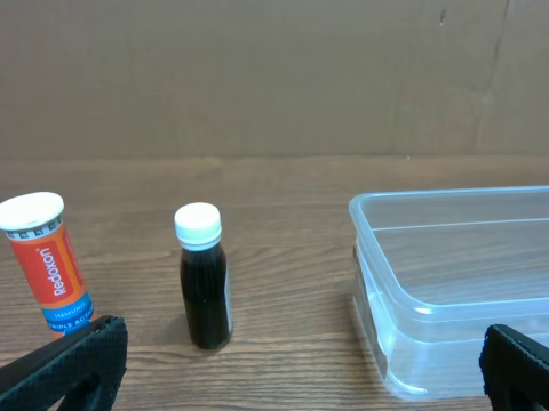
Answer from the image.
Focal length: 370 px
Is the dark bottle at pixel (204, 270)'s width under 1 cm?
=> No
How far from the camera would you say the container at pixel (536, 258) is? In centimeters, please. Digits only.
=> 35.9
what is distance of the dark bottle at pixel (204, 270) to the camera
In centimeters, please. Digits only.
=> 25.3
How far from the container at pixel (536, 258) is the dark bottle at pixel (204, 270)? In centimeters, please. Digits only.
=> 31.4
